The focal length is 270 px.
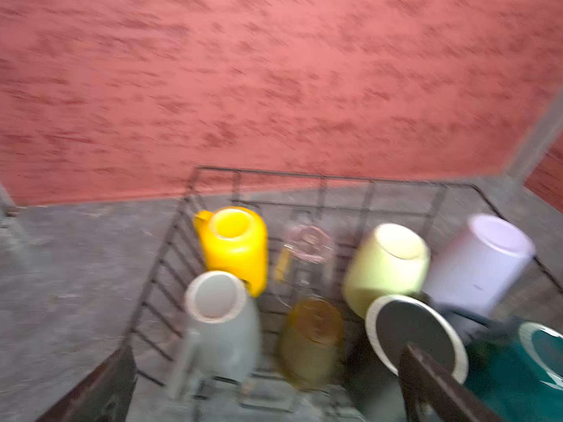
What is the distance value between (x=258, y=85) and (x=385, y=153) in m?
0.333

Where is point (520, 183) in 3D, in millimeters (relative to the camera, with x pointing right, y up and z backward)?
(634, 70, -750)

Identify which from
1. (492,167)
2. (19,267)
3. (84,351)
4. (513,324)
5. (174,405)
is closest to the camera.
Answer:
(513,324)

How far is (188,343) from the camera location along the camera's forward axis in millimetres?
235

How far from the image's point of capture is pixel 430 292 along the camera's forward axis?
34.6cm

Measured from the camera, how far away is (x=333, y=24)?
0.434m

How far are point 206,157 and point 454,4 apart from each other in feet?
1.637

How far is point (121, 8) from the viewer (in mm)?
359

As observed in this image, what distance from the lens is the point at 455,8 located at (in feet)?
1.523

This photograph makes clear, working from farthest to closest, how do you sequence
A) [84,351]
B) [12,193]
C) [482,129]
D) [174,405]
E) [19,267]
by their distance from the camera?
[482,129] → [12,193] → [19,267] → [84,351] → [174,405]

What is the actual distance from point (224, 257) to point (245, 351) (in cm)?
9.7

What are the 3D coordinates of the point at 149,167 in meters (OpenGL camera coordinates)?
(-0.265, 0.081, -0.518)

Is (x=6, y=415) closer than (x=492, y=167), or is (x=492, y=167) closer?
(x=6, y=415)

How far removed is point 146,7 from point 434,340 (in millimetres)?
513

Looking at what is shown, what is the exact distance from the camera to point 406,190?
24.81 inches

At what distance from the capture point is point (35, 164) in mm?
466

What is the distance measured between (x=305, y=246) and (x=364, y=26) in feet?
1.194

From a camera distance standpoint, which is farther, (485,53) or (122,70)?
(485,53)

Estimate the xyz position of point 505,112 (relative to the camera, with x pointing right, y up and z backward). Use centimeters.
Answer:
(50.7, 21.0, -63.5)

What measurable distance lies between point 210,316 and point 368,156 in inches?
20.01

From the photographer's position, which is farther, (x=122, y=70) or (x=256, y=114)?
(x=256, y=114)

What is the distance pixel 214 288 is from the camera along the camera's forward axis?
0.832ft

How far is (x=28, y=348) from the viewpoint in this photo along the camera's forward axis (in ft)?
1.017
